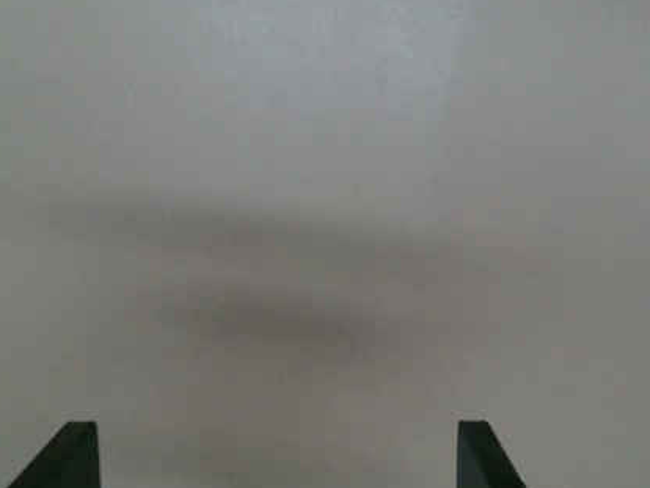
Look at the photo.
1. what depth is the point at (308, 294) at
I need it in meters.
0.556 meters
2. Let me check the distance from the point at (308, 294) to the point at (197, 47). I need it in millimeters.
237 millimeters
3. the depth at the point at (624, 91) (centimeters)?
52.4 centimeters
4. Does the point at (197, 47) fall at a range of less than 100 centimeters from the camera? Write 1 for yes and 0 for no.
1
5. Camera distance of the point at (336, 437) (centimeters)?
58.7 centimeters
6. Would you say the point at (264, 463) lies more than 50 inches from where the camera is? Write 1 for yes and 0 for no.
0
